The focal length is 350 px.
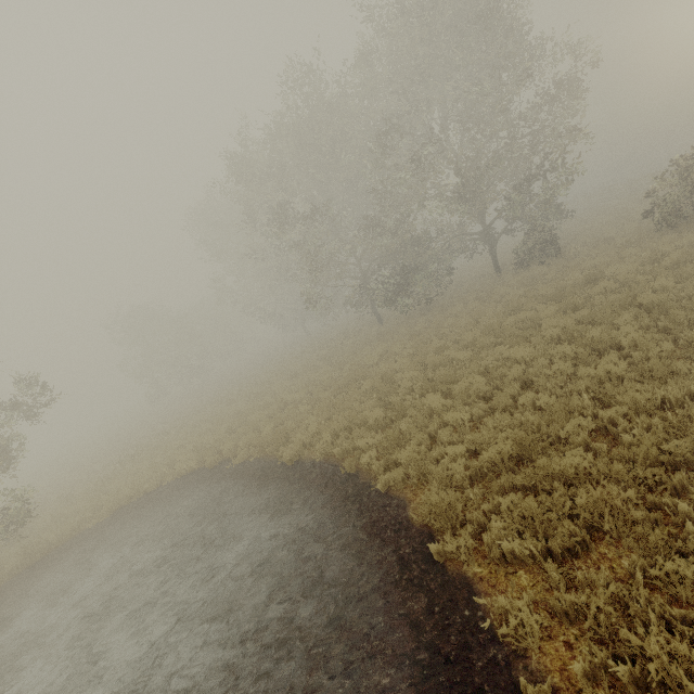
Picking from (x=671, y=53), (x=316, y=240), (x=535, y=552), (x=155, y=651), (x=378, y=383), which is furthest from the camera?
(x=671, y=53)

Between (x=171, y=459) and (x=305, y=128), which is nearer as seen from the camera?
(x=171, y=459)

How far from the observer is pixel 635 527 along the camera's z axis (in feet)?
13.4

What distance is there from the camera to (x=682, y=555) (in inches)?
147

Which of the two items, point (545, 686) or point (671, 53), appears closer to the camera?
point (545, 686)

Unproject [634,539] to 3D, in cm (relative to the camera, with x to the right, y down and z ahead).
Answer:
(353, 236, 426)

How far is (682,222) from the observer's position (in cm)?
1534

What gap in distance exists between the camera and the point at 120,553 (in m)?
10.5

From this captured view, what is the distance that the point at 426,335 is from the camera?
17.1 m

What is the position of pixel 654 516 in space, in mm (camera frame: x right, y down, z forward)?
(3751, 2071, 4234)

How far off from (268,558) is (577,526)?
5698 millimetres

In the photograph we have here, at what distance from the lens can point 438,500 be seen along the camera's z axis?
17.8 ft

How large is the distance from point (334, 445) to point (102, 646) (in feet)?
21.5

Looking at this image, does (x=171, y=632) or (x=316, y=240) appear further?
(x=316, y=240)

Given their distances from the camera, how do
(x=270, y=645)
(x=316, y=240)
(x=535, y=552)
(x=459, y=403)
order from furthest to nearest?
(x=316, y=240), (x=459, y=403), (x=270, y=645), (x=535, y=552)

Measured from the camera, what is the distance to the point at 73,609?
8719 mm

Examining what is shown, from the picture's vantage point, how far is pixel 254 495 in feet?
33.2

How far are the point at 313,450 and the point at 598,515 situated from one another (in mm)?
7977

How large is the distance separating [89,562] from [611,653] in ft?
44.6

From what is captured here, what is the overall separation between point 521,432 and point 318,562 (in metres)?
4.35
